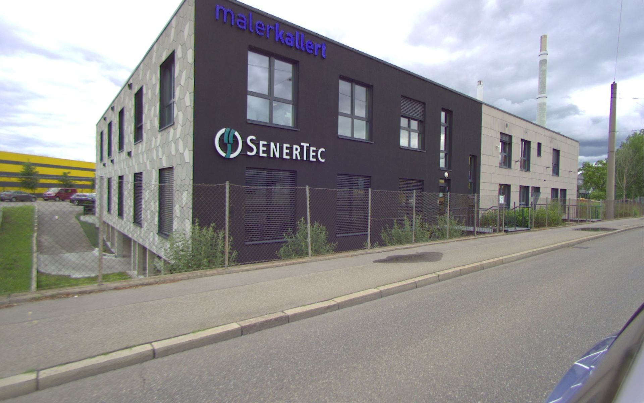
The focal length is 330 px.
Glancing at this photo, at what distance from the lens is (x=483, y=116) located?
2067 centimetres

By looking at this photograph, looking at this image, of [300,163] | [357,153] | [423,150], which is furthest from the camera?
[423,150]

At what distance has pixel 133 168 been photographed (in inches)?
655

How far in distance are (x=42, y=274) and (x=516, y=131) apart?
3001 centimetres

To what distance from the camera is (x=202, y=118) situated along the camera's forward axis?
9.88m

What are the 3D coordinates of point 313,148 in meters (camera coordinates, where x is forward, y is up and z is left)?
(12.44, 1.75, 0.17)

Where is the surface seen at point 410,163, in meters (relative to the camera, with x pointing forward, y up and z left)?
(16.24, 1.60, -4.54)

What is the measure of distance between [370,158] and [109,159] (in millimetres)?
19887

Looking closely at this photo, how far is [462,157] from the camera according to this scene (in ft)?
63.1

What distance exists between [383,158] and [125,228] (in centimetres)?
1455

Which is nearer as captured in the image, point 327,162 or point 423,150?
point 327,162

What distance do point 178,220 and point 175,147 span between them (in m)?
2.33

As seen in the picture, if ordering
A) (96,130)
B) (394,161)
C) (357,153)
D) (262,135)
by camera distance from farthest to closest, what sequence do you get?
(96,130), (394,161), (357,153), (262,135)

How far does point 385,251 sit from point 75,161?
77.9 meters

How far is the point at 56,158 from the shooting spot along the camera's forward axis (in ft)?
206

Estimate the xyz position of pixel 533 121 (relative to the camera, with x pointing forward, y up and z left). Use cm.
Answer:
(2591, 567, -1676)

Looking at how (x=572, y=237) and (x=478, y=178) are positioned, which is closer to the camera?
(x=572, y=237)

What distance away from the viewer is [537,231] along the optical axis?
595 inches

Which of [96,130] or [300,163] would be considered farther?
[96,130]

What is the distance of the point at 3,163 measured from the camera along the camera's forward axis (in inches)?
2094

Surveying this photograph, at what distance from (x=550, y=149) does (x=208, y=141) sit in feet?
97.7

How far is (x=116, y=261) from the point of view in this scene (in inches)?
830

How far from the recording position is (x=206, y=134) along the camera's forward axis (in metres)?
9.92
